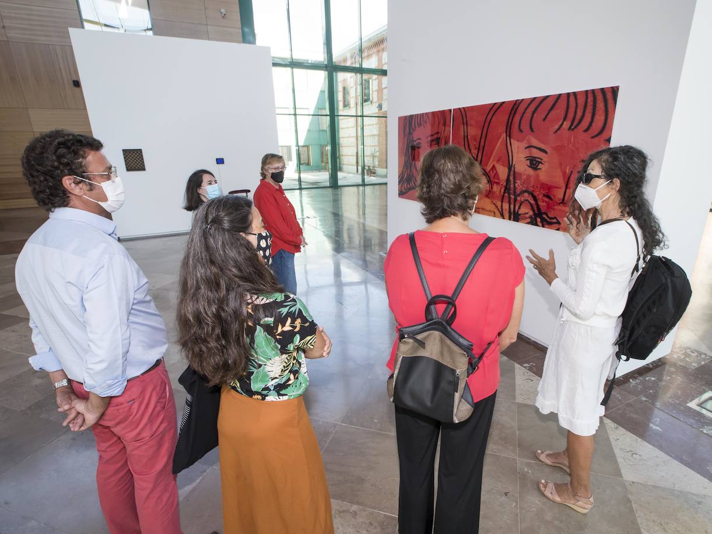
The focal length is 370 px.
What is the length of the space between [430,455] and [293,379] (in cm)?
70

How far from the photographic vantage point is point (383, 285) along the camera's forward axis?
569 centimetres

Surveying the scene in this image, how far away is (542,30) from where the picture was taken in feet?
10.6

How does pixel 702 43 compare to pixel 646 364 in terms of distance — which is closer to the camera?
pixel 702 43

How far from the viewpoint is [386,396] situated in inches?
123

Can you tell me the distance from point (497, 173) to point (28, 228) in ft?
41.4

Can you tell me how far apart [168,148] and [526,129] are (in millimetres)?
8410

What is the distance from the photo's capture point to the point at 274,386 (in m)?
1.41

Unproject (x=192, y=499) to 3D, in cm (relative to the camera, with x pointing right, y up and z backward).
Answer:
(-100, -142, -228)

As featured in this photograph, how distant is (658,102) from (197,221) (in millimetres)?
3123

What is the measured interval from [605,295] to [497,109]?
2.58 metres

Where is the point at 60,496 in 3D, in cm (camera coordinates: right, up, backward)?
(-185, -144, -234)

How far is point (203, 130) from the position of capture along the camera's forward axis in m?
9.27

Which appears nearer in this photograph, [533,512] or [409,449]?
[409,449]

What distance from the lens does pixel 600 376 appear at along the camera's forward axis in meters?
1.94

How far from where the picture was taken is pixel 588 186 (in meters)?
1.93

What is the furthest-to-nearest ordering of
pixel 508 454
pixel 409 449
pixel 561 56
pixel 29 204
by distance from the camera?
pixel 29 204 > pixel 561 56 > pixel 508 454 > pixel 409 449

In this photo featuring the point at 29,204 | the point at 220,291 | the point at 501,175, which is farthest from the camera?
the point at 29,204

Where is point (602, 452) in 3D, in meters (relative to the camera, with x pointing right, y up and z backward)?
(1.66, -1.26, -2.50)

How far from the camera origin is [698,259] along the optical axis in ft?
22.4

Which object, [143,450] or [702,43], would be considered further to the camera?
[702,43]

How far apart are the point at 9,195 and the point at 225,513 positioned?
56.2 feet

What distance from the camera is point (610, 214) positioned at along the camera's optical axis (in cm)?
186
